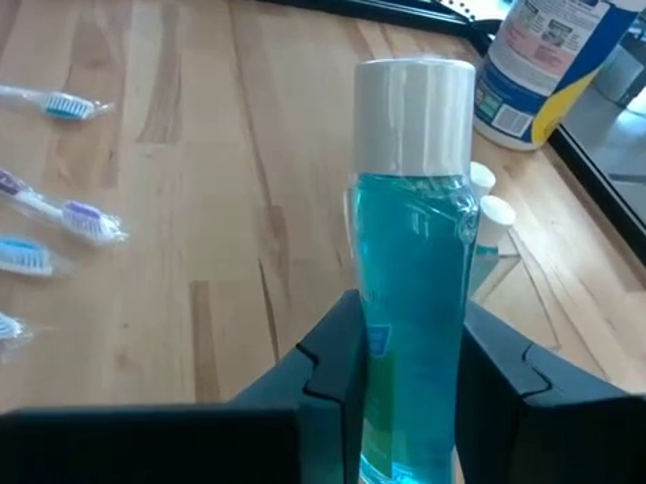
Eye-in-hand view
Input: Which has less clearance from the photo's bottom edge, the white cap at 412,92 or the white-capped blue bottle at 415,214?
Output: The white-capped blue bottle.
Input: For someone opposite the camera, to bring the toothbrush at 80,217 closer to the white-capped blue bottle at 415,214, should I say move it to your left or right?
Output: Left.
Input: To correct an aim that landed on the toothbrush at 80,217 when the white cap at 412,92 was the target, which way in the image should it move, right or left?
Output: Right.
